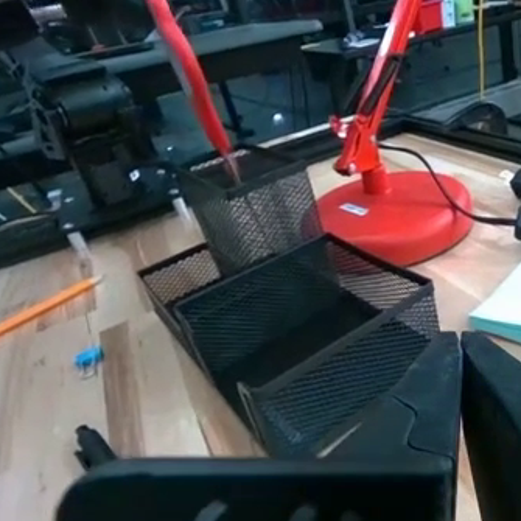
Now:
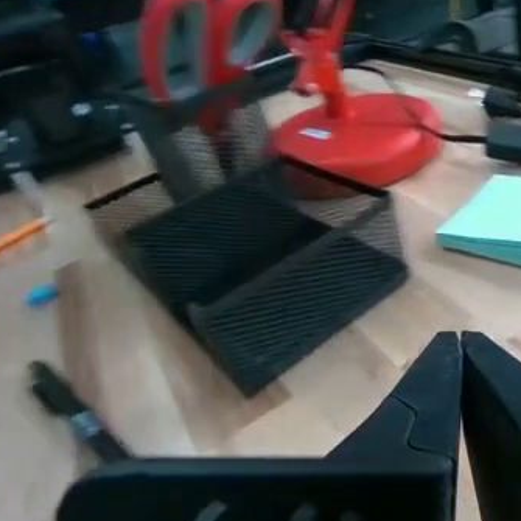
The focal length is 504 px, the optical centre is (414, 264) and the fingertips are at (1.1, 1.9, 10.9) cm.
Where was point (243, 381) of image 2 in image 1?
[281, 456]
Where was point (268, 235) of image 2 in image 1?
[310, 311]
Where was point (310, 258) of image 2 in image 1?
[357, 342]
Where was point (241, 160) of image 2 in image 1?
[286, 234]
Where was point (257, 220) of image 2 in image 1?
[300, 295]
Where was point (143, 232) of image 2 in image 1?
[193, 304]
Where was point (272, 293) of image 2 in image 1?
[320, 375]
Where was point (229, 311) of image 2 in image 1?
[279, 392]
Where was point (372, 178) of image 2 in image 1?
[407, 255]
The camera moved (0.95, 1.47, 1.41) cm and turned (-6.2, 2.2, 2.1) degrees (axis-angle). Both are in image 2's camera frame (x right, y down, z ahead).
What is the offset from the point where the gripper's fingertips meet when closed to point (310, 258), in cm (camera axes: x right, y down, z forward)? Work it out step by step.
In image 1: (357, 342)
Lens distortion: small
With the camera's turn undone = (357, 342) rotated by (6.2, -2.2, -2.1) degrees = (340, 289)
Parallax in y = 289 − 258 = 31 px
Pixels from centre = 289 − 264 = 25 px
Depth = (focal length × move down − pixels from centre × move ahead) ÷ parallax = (504 × 1.47 − 25 × 1.41) ÷ 31 = (740.88 − 35.25) ÷ 31 = 705.63 ÷ 31 = 22.8 cm
Right of the camera = (x − centre x) × depth ÷ focal length = (310 − 414) × 22.8 ÷ 504 = -4.7 cm
Down from the camera = (y − centre y) × depth ÷ focal length = (258 − 264) × 22.8 ÷ 504 = -0.3 cm
Offset = (right, down, depth) − fingertips = (-4.7, -0.3, 22.8) − (1.1, 1.9, 10.9) = (-5.8, -2.2, 11.9) cm
If I closed now, would that point be between the fingertips? no
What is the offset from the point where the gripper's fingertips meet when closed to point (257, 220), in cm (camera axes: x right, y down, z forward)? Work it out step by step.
In image 1: (300, 295)
Lens distortion: small
With the camera's turn undone = (300, 295) rotated by (6.2, -2.2, -2.1) degrees = (280, 245)
Parallax in y = 245 − 220 = 25 px
Pixels from centre = 245 − 264 = -19 px
Depth = (focal length × move down − pixels from centre × move ahead) ÷ parallax = (504 × 1.47 − (-19) × 1.41) ÷ 25 = (740.88 − (-26.79)) ÷ 25 = 767.67 ÷ 25 = 30.7 cm
Right of the camera = (x − centre x) × depth ÷ focal length = (257 − 414) × 30.7 ÷ 504 = -9.6 cm
Down from the camera = (y − centre y) × depth ÷ focal length = (220 − 264) × 30.7 ÷ 504 = -2.7 cm
Offset = (right, down, depth) − fingertips = (-9.6, -2.7, 30.7) − (1.1, 1.9, 10.9) = (-10.7, -4.6, 19.8) cm
If I closed now, would that point be between the fingertips? no
